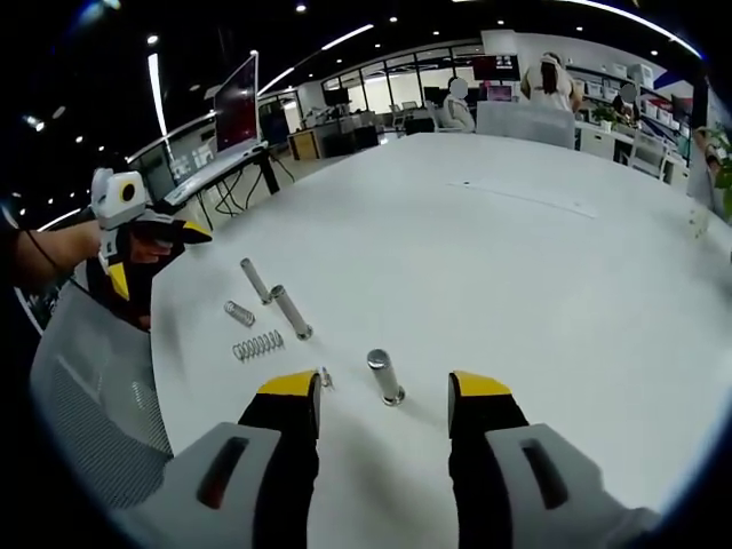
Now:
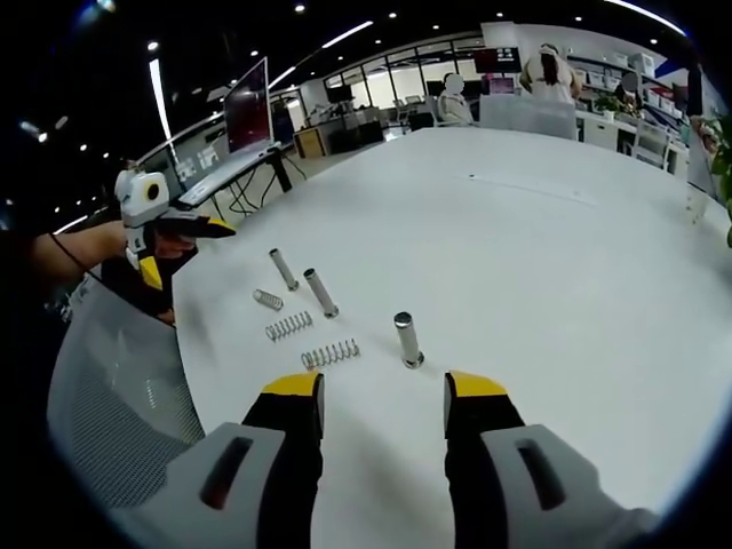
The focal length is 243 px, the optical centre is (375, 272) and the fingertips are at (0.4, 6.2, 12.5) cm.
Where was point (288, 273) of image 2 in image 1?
[261, 286]
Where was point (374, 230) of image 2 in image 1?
[359, 239]
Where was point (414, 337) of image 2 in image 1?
[392, 376]
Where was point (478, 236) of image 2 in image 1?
[473, 249]
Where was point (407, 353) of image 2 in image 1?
[385, 390]
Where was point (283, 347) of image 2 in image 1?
[251, 368]
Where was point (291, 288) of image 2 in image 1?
[264, 302]
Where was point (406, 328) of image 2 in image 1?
[383, 369]
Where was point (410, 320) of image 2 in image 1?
[386, 360]
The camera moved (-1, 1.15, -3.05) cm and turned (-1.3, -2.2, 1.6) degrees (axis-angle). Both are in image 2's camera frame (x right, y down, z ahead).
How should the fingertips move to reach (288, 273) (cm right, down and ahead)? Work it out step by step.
Match in image 1: (261, 286)
Lens distortion: too large to triangulate
Estimated depth ≈ 28.8 cm
Right of the camera ≈ -10.8 cm
Down from the camera ≈ 0.2 cm
Offset = (right, down, depth) - fingertips = (-10.8, 0.2, 28.8) - (0.4, 6.2, 12.5) = (-11.2, -6.0, 16.3) cm
Between the fingers? no
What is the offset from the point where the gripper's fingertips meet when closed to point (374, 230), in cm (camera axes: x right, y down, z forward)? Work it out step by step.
Match in image 1: (359, 239)
Lens distortion: small
Without the rotation = (359, 239) rotated by (1.3, 2.2, -1.6) degrees = (367, 234)
Parallax in x = 367 - 374 = -7 px, too small to triangulate
Estimated depth ≈ 36.1 cm
Right of the camera = (x - centre x) · depth / focal length = (374 - 375) · 36.1 / 243 = -0.1 cm
Down from the camera = (y - centre y) · depth / focal length = (230 - 272) · 36.1 / 243 = -6.2 cm
Offset = (right, down, depth) - fingertips = (-0.1, -6.2, 36.1) - (0.4, 6.2, 12.5) = (-0.5, -12.4, 23.6) cm
Between the fingers? no
